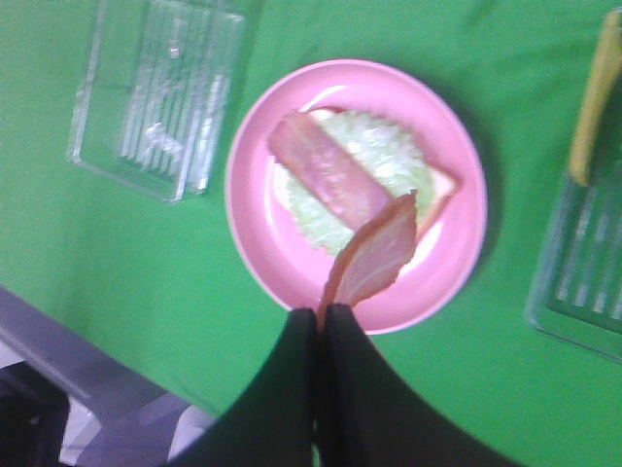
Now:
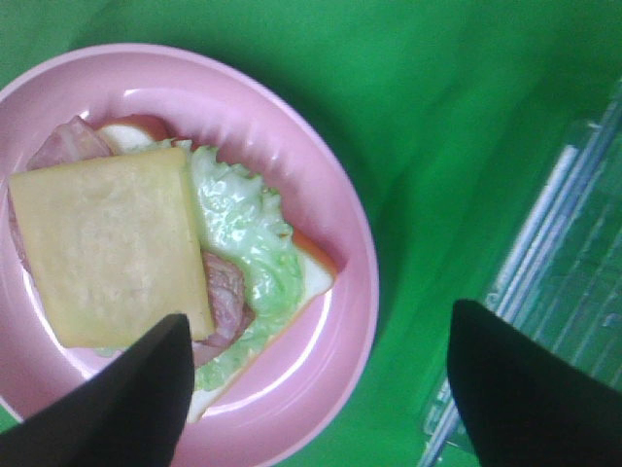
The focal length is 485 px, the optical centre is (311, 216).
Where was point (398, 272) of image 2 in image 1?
[504, 185]
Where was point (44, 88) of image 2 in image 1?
[280, 94]
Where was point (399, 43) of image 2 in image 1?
[486, 32]
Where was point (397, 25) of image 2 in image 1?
[483, 22]
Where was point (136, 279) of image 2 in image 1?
[330, 193]
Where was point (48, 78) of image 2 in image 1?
[282, 87]
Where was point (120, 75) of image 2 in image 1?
[318, 82]
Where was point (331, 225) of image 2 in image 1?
[451, 154]
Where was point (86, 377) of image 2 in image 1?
[299, 278]
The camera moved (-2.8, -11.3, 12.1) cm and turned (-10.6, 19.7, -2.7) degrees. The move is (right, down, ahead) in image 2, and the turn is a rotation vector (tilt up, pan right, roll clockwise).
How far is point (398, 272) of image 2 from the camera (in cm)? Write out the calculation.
In image 1: (504, 185)
Lens distortion: small
Corrected for the turn = (504, 185) rotated by (10.6, -19.7, 2.7) degrees = (333, 103)
Disparity in y = 103 − 272 = -169 px
Pixels from centre = 103 − 216 = -113 px
Depth = (focal length × move down − pixels from centre × move ahead) / disparity = (485 × (-11.3) − (-113) × 12.1) / (-169) = (-5480.5 − (-1367.3)) / (-169) = -4113.2 / (-169) = 24.3 cm
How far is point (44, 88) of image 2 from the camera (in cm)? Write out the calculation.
In image 1: (280, 94)
Lens distortion: small
Corrected for the turn = (280, 94) rotated by (10.6, -19.7, 2.7) degrees = (101, -30)
Disparity in y = -30 − 88 = -118 px
Pixels from centre = -30 − 216 = -246 px
Depth = (focal length × move down − pixels from centre × move ahead) / disparity = (485 × (-11.3) − (-246) × 12.1) / (-118) = (-5480.5 − (-2976.6)) / (-118) = -2503.9 / (-118) = 21.2 cm
